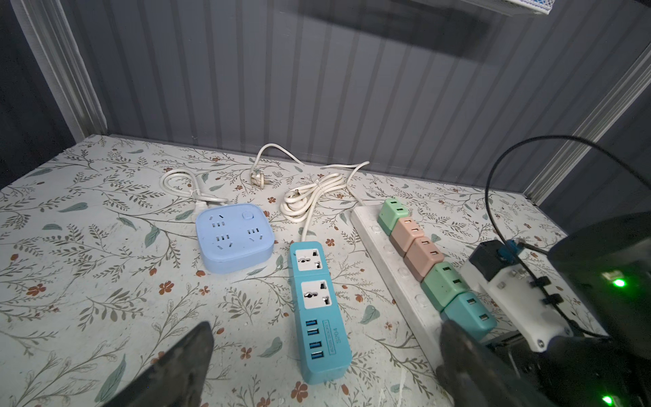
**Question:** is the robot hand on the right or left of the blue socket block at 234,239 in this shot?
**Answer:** Right.

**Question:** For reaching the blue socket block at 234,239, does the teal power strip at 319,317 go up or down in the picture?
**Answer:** Up.

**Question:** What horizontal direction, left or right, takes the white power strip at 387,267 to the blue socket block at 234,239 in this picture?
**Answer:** Left.

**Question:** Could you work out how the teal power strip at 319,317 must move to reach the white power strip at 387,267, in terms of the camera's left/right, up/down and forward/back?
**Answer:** Right 10 centimetres, up 3 centimetres, forward 8 centimetres.

